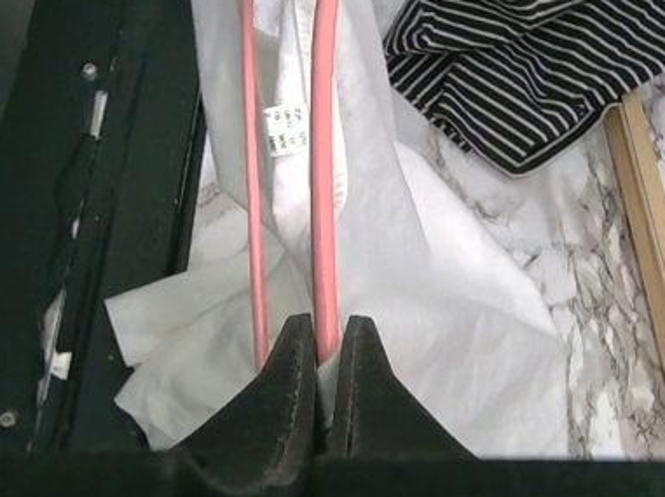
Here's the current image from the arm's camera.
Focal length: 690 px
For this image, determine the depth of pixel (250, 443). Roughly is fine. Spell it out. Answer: eighty-two millimetres
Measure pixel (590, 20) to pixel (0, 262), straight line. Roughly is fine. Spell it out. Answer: four hundred forty-three millimetres
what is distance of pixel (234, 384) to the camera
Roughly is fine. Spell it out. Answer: three hundred eighty-eight millimetres
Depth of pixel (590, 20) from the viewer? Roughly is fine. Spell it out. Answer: four hundred ninety-nine millimetres
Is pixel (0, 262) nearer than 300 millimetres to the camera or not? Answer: no
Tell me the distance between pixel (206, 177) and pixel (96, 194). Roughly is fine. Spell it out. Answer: seventy-three millimetres
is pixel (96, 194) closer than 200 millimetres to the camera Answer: no
